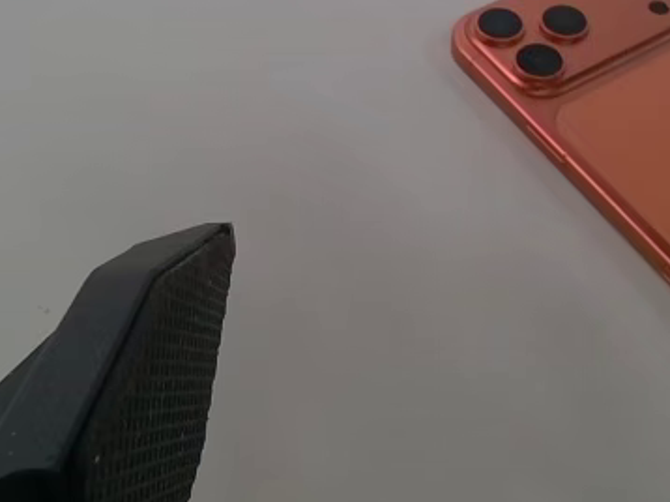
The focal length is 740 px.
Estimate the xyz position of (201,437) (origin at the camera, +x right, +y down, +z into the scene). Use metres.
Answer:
(-0.016, 0.022, 0.091)

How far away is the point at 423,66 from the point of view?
0.23m

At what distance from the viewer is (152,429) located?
0.07m

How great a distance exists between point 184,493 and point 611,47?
0.19 meters

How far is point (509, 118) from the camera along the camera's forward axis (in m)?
0.22

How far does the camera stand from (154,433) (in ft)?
0.24

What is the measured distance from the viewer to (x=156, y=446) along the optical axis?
7.4 cm

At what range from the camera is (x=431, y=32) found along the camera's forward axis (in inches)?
9.55

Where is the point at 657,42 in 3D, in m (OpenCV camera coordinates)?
(0.102, -0.066, 0.221)

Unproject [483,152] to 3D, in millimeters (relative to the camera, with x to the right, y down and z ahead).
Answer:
(44, -29, 214)

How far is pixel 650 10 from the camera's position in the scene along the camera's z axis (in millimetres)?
227

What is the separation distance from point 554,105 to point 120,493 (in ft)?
0.58

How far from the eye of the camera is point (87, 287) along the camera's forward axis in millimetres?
78

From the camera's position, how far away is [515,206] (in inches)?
7.95
